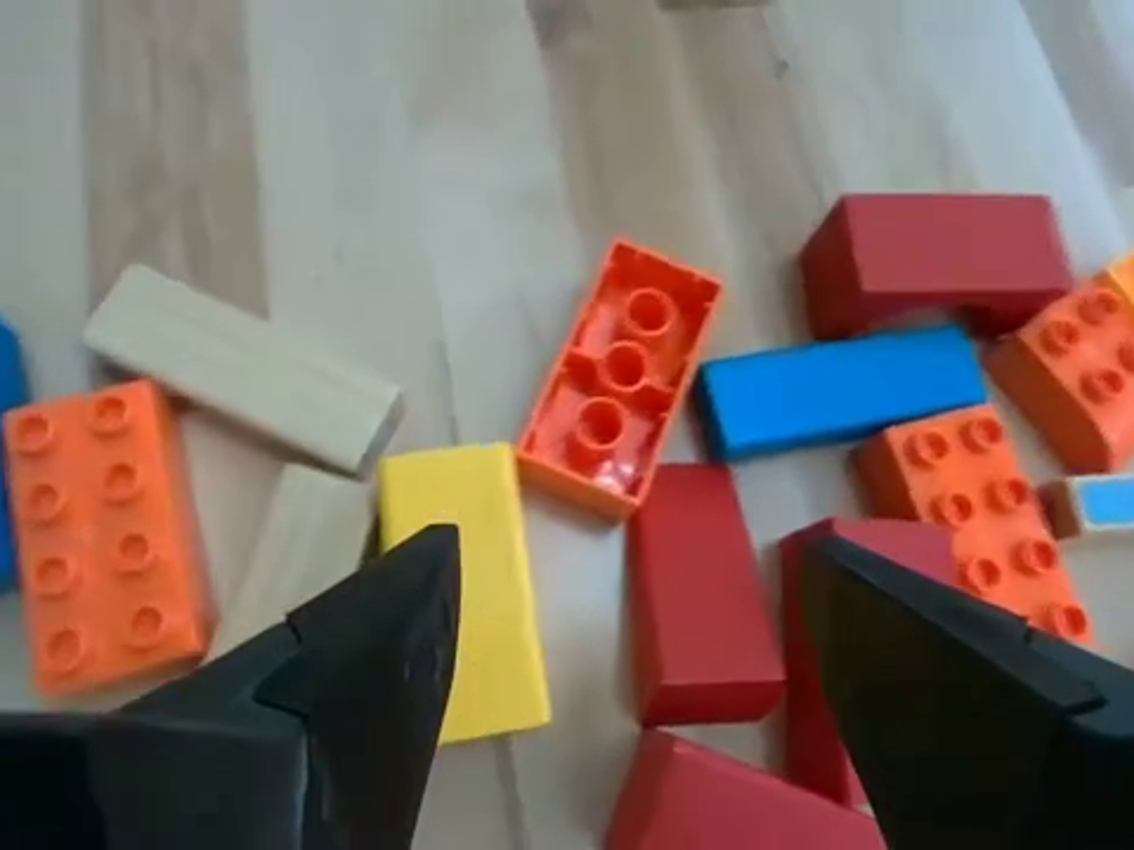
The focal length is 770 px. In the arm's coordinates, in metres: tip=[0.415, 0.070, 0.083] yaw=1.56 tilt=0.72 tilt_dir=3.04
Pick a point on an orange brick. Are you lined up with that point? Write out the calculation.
Orange brick: pixel (107, 534)
Where the gripper would land, going straight down: (584, 627)
Gap right in the image ≈ -0.105 m
Gap up in the image ≈ 0.016 m
Image right, in the arm's axes = (cos(yaw), sin(yaw)) = (cos(1.56), sin(1.56)) = (0.011, 1.000)
Image up, in the arm's axes = (-sin(yaw), cos(yaw)) = (-1.000, 0.011)
Move = gap right × image right + gap up × image up = -0.105 × (0.011, 1.000) + 0.016 × (-1.000, 0.011) = (-0.017, -0.105) m
New position = tip + move = (0.415, 0.070) + (-0.017, -0.105) = (0.398, -0.035) m
Distance to move = √((-0.017)² + (-0.105)²) = 0.106 m
Lined up (within 0.02 m)? 0.106 ≥ 0.02, so no
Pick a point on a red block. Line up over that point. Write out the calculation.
Red block: pixel (709, 674)
Where the gripper would land, going straight down: (584, 627)
Gap right in the image ≈ 0.024 m
Gap up in the image ≈ -0.012 m
Image right, in the arm's axes = (cos(yaw), sin(yaw)) = (cos(1.56), sin(1.56)) = (0.011, 1.000)
Image up, in the arm's axes = (-sin(yaw), cos(yaw)) = (-1.000, 0.011)
Move = gap right × image right + gap up × image up = 0.024 × (0.011, 1.000) + (-0.012) × (-1.000, 0.011) = (0.012, 0.024) m
New position = tip + move = (0.415, 0.070) + (0.012, 0.024) = (0.427, 0.094) m
Distance to move = √(0.012² + 0.024²) = 0.027 m
Already lined up (within 0.02 m)? 0.027 ≥ 0.02, so no
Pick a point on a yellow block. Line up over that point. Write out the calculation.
Yellow block: pixel (447, 485)
Where the gripper would land, going straight down: (584, 627)
Gap right in the image ≈ -0.033 m
Gap up in the image ≈ 0.027 m
Image right, in the arm's axes = (cos(yaw), sin(yaw)) = (cos(1.56), sin(1.56)) = (0.011, 1.000)
Image up, in the arm's axes = (-sin(yaw), cos(yaw)) = (-1.000, 0.011)
Move = gap right × image right + gap up × image up = -0.033 × (0.011, 1.000) + 0.027 × (-1.000, 0.011) = (-0.027, -0.033) m
New position = tip + move = (0.415, 0.070) + (-0.027, -0.033) = (0.388, 0.037) m
Distance to move = √((-0.027)² + (-0.033)²) = 0.043 m
Already lined up (within 0.02 m)? 0.043 ≥ 0.02, so no
